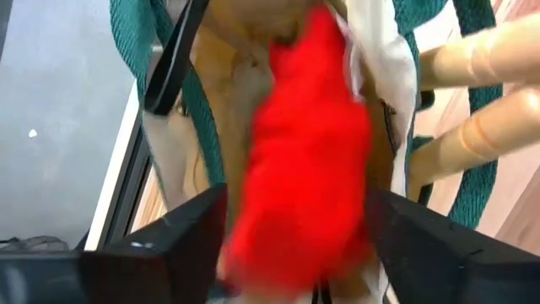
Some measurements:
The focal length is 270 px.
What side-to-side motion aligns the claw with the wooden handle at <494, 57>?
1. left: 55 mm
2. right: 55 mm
2
